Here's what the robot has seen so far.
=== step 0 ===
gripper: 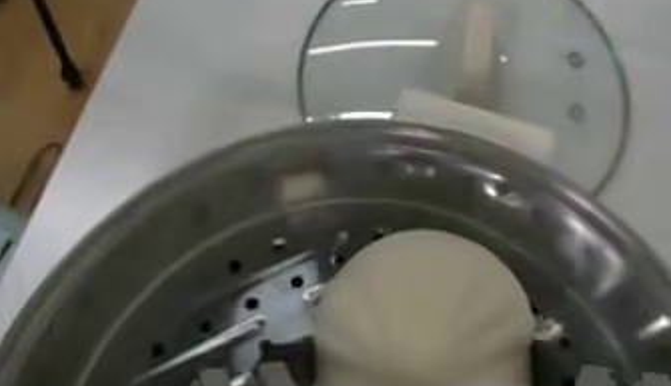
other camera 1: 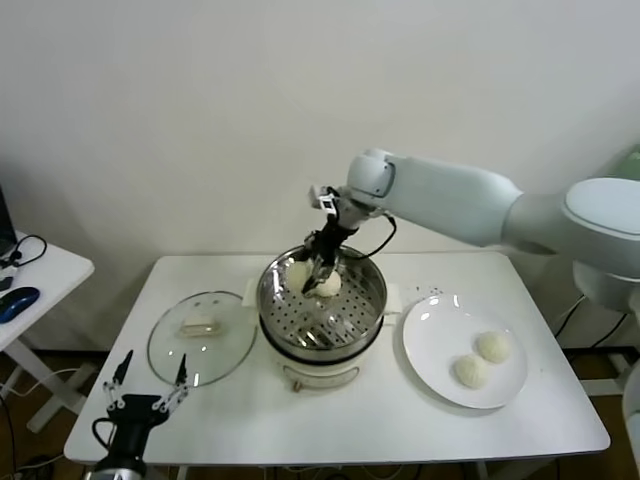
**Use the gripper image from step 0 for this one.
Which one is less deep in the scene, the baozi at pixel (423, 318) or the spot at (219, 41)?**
the baozi at pixel (423, 318)

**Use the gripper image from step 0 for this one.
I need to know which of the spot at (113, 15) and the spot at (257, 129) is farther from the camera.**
the spot at (113, 15)

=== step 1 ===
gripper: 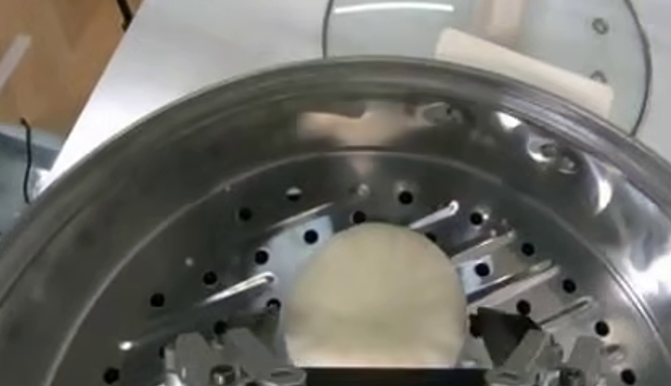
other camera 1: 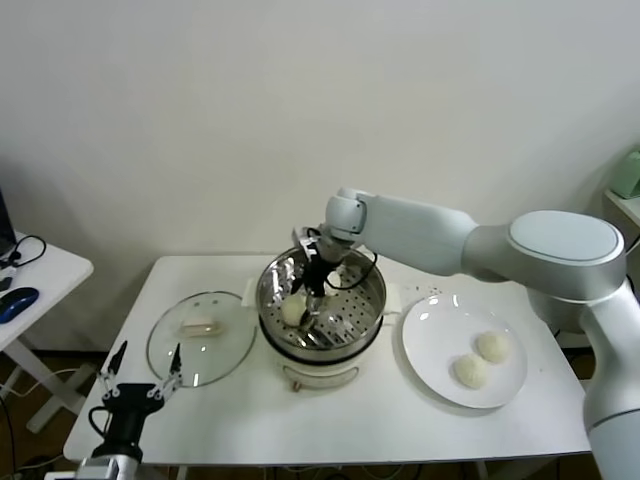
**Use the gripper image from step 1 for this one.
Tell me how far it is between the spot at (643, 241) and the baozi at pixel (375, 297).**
approximately 110mm

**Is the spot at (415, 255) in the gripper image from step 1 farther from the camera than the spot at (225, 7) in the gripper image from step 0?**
no

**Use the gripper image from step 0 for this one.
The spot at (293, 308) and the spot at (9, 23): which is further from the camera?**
the spot at (9, 23)

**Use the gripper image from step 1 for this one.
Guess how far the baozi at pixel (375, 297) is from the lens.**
approximately 203mm

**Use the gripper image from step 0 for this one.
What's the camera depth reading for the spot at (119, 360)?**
approximately 319mm

